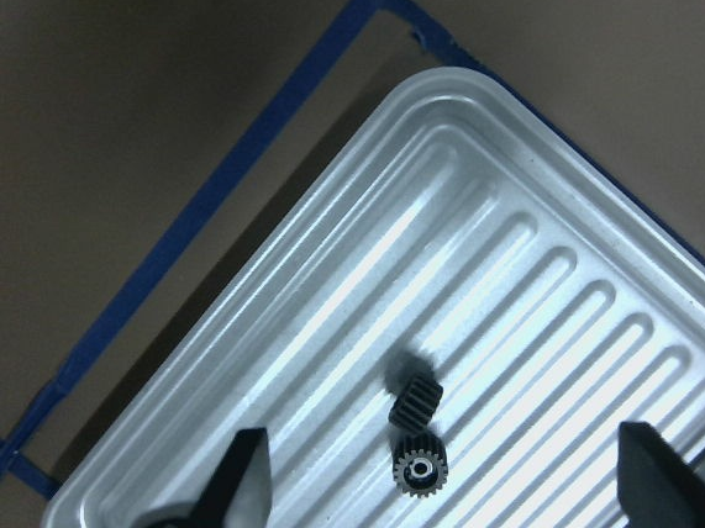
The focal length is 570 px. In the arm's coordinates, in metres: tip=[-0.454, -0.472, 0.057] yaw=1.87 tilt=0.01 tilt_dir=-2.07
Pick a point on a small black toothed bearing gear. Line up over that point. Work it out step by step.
Small black toothed bearing gear: at (415, 405)
Going straight down, the gripper lands at: (429, 362)
Offset right in the image ~ -0.006 m
Offset up in the image ~ -0.013 m
Image right, in the arm's axes = (cos(yaw), sin(yaw)) = (cos(1.87), sin(1.87)) = (-0.295, 0.956)
Image up, in the arm's axes = (-sin(yaw), cos(yaw)) = (-0.956, -0.295)
Move = offset right * image right + offset up * image up = -0.006 * (-0.295, 0.956) + (-0.013) * (-0.956, -0.295) = (0.014, -0.002) m
New position = tip + move = (-0.454, -0.472) + (0.014, -0.002) = (-0.440, -0.474) m
Distance to move = sqrt(0.014**2 + (-0.002)**2) = 0.014 m
Lined up before moving (within 0.02 m)? 0.014 < 0.02, so yes
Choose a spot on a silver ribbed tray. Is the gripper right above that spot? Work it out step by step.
Silver ribbed tray: at (459, 241)
Going straight down, the gripper lands at: (429, 362)
Offset right in the image ~ 0.012 m
Offset up in the image ~ 0.048 m
Image right, in the arm's axes = (cos(yaw), sin(yaw)) = (cos(1.87), sin(1.87)) = (-0.295, 0.956)
Image up, in the arm's axes = (-sin(yaw), cos(yaw)) = (-0.956, -0.295)
Move = offset right * image right + offset up * image up = 0.012 * (-0.295, 0.956) + 0.048 * (-0.956, -0.295) = (-0.049, -0.003) m
New position = tip + move = (-0.454, -0.472) + (-0.049, -0.003) = (-0.503, -0.475) m
Distance to move = sqrt((-0.049)**2 + (-0.003)**2) = 0.049 m
Lined up (within 0.02 m)? 0.049 >= 0.02, so no
